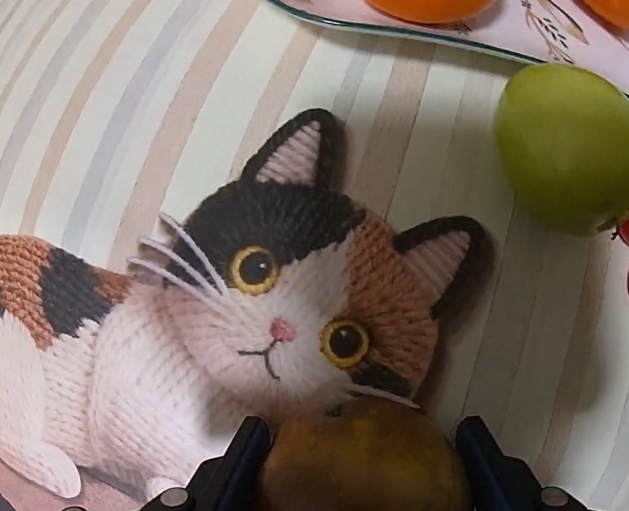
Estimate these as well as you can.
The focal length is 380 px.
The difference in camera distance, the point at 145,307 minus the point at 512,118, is 0.028 metres.
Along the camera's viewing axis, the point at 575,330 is 0.117 metres out.
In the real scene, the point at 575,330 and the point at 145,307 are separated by 0.162 metres, point to point.
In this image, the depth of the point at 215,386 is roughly 0.121 metres.
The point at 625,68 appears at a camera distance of 0.127 metres.
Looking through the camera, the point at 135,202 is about 0.135 metres away.
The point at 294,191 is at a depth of 0.131 metres.
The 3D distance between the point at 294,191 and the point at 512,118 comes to 0.076 metres.
